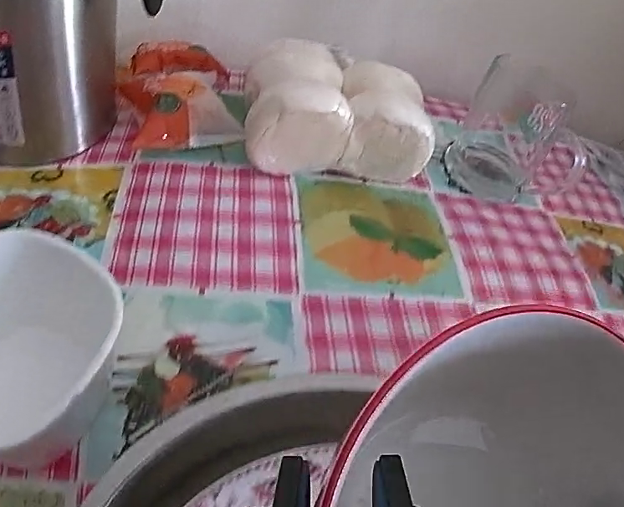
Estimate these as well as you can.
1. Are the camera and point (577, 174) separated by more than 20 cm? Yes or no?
yes
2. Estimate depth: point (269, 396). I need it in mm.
200 mm
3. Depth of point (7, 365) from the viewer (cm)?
24.5 cm
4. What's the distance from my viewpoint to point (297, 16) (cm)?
51.5 cm
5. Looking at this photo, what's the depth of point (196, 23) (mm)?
506 mm
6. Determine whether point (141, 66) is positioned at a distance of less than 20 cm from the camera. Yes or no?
no
